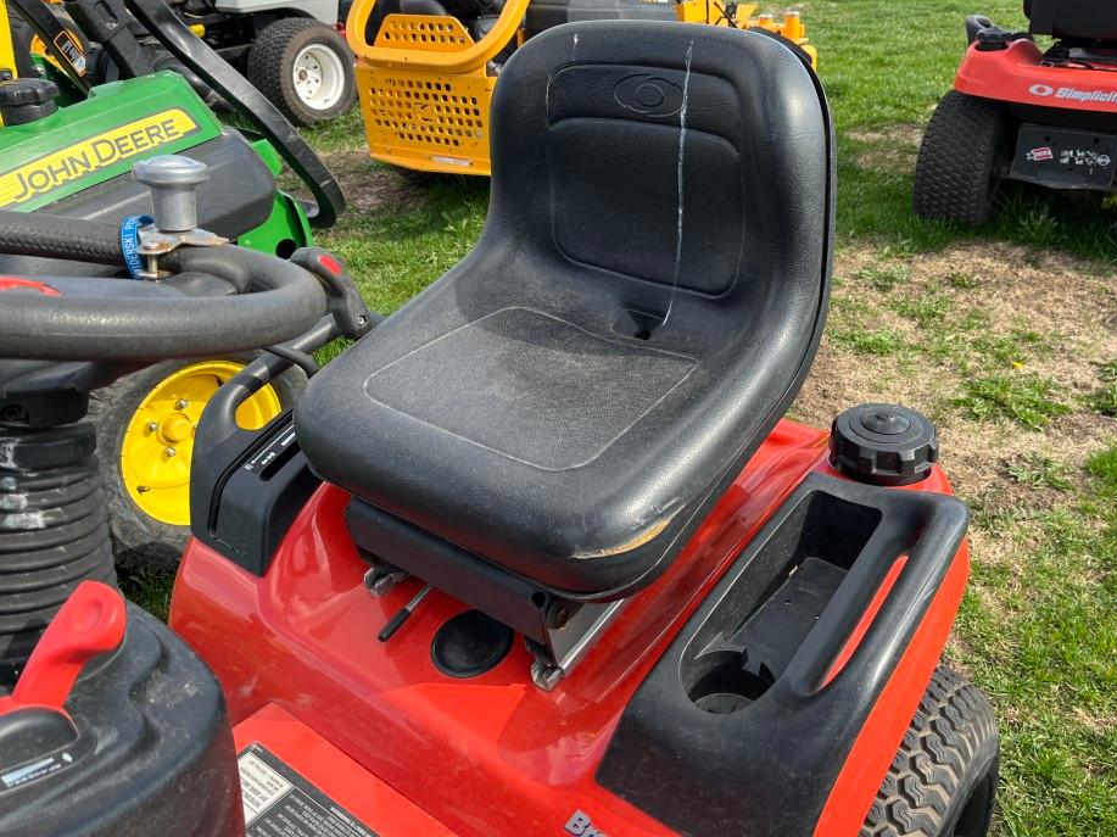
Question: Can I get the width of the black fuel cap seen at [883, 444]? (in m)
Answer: Around 0.10 metres.

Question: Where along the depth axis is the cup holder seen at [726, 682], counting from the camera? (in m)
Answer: Around 1.41 metres.

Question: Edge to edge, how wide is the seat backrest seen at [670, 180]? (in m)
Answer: Around 0.39 metres.

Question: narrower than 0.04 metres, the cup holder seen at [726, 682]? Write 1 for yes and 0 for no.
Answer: 0

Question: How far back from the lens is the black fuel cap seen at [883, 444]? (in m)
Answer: Around 1.50 metres.

